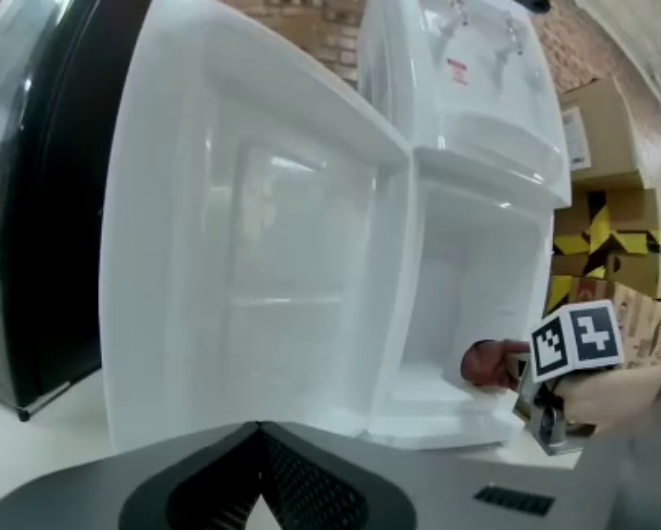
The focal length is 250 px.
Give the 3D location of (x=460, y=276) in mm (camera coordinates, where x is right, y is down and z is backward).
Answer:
(281, 20, -535)

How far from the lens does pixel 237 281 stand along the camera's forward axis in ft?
0.555

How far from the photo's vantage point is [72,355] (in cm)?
22.8

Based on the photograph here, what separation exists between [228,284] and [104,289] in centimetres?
9.2

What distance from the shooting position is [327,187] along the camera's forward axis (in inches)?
9.42

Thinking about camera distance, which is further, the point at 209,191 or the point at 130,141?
the point at 209,191

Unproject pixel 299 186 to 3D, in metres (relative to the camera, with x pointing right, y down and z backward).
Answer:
(-0.025, -0.069, -0.212)

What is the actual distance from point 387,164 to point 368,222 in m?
0.071

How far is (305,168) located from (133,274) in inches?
6.69

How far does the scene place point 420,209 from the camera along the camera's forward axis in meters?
0.325

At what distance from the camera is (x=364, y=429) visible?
0.288m

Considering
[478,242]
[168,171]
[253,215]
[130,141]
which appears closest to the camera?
[130,141]

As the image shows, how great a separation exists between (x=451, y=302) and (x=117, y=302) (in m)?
0.580

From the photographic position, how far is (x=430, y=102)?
0.299 metres

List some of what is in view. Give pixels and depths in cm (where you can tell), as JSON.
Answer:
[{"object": "black glass-fronted appliance", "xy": [13, 209]}, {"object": "door", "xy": [245, 243], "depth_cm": 17.3}, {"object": "cloth", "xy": [489, 363]}]

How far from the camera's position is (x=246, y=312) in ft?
0.582

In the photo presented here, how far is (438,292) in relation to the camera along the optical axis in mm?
529

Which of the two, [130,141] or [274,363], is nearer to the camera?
[130,141]
